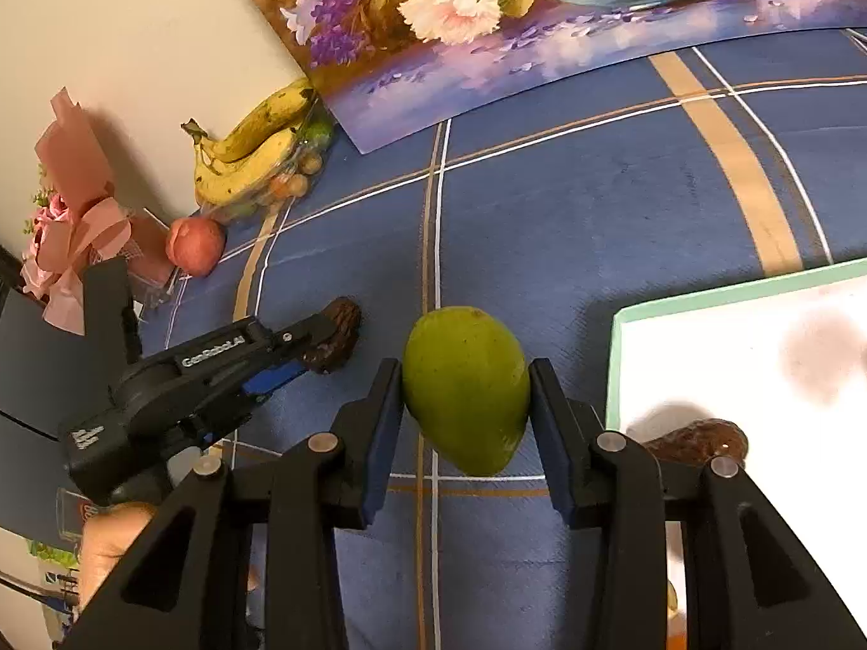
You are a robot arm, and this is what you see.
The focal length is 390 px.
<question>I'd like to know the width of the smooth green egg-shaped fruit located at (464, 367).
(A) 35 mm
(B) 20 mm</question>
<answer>(A) 35 mm</answer>
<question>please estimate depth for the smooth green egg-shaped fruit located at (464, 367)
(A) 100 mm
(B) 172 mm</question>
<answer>(A) 100 mm</answer>
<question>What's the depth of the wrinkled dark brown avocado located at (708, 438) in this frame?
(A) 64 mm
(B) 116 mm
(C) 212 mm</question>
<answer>(B) 116 mm</answer>
